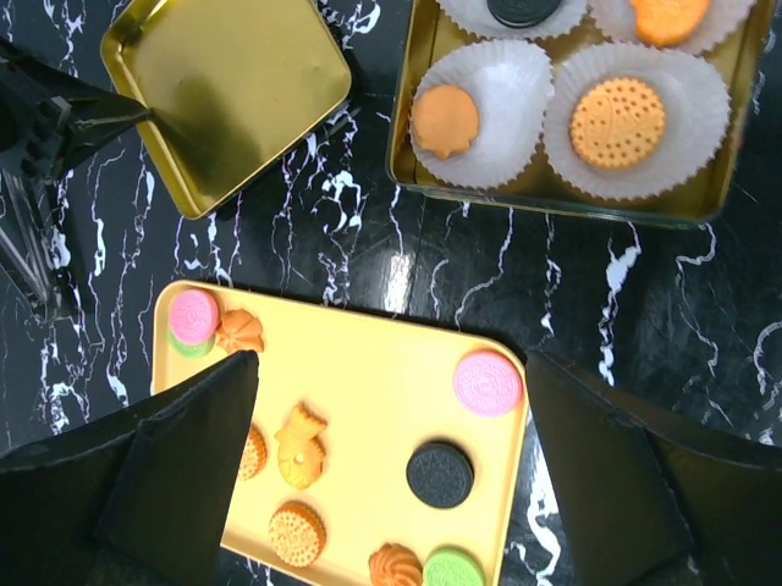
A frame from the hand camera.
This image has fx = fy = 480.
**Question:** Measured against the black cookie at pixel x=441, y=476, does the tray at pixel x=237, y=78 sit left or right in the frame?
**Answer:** left

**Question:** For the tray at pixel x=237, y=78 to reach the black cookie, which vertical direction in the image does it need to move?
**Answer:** down

